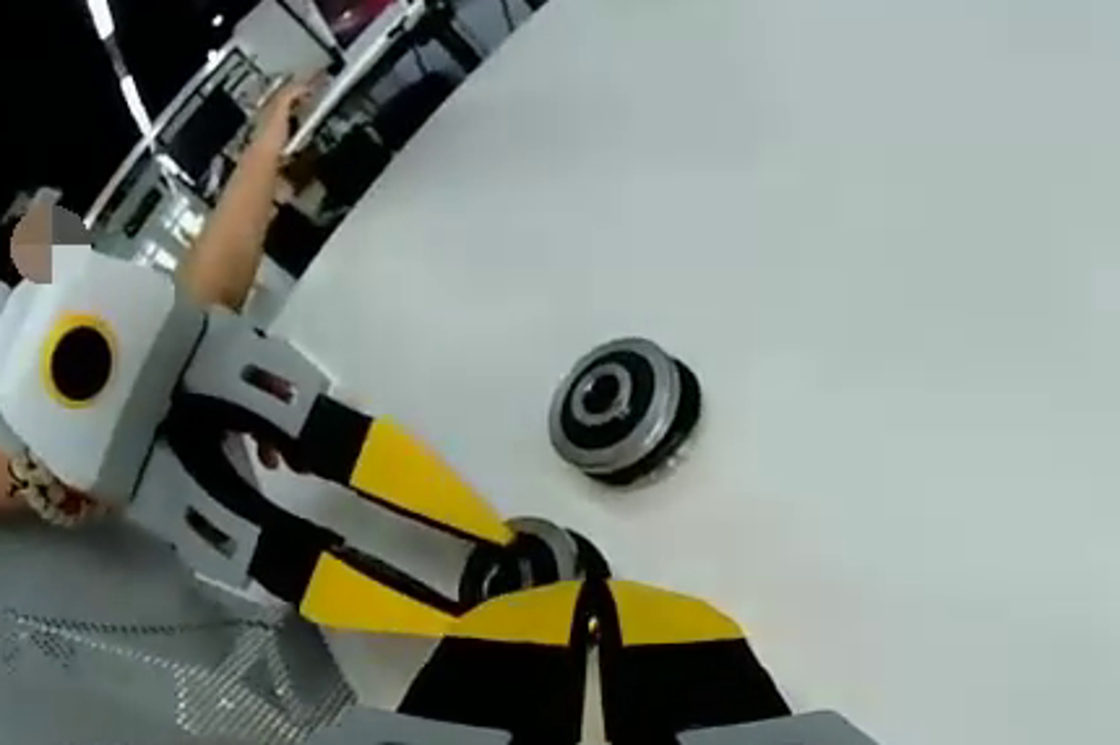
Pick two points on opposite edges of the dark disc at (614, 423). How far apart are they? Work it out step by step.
Physical size ≈ 4.0 cm
Endpoints: (581, 470), (666, 351)
Size in pixels = √((666 - 581)² + (470 - 351)²) = 146 px
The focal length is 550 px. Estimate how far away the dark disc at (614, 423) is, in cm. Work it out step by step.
Distance from the camera = focal length × physical size / size in pixels = 550 × 4.0 / 146 = 15.1 cm
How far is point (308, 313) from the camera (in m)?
0.435
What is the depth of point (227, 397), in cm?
14.3
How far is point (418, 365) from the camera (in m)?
0.265
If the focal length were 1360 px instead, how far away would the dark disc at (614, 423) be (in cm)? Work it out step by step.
Distance from the camera = focal length × physical size / size in pixels = 1360 × 4.0 / 146 = 37.3 cm
